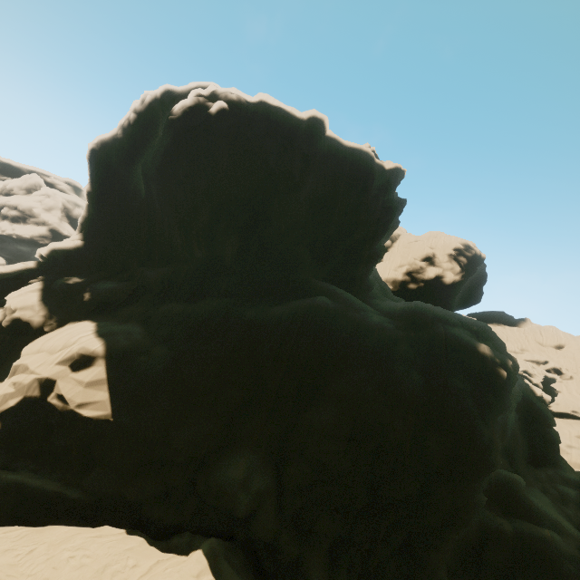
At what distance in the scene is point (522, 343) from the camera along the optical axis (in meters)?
74.3

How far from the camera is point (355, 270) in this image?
35.9m

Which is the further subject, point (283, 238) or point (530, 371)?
point (530, 371)

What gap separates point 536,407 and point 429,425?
24.8 metres

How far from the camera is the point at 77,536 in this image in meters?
13.6

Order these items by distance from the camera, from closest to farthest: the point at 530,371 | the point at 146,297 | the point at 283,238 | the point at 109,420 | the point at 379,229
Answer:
1. the point at 109,420
2. the point at 146,297
3. the point at 283,238
4. the point at 379,229
5. the point at 530,371

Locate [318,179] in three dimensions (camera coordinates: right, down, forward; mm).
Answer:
(3248, -12530, 33000)

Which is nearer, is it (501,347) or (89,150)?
(501,347)

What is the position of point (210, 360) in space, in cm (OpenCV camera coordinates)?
(-662, 587, 2422)

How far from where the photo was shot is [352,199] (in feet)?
111

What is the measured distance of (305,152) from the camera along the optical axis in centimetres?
3152

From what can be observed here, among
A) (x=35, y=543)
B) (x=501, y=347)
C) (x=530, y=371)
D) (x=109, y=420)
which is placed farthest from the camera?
(x=530, y=371)

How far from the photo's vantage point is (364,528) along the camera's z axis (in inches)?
738

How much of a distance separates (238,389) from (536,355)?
73.7 metres

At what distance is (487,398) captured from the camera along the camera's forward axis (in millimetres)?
20438

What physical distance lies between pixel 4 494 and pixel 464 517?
93.9 feet

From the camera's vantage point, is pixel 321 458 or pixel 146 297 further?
pixel 146 297

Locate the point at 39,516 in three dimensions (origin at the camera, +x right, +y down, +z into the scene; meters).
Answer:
(-15.66, 14.13, 18.12)

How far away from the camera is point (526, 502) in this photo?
24.1 meters

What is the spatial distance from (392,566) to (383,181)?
38406mm

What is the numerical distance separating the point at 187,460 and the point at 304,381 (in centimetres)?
1034

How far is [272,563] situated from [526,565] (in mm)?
18029

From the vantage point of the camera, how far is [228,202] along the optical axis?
28062 mm
